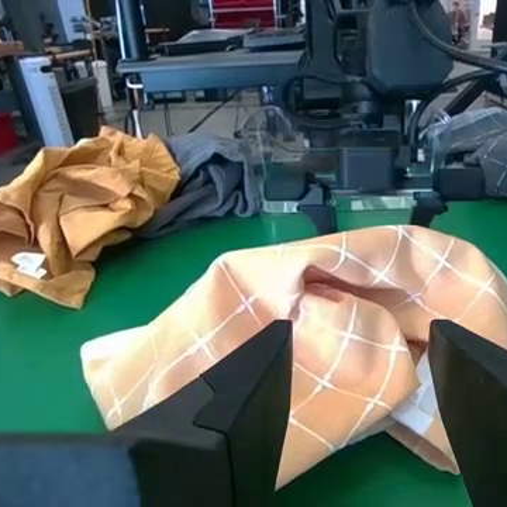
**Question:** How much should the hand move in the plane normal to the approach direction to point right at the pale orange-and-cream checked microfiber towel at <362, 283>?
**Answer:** 0.4 in right / 1.2 in down

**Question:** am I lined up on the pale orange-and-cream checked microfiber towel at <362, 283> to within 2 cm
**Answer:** No

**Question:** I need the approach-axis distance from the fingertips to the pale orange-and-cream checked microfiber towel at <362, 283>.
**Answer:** 4.1 in

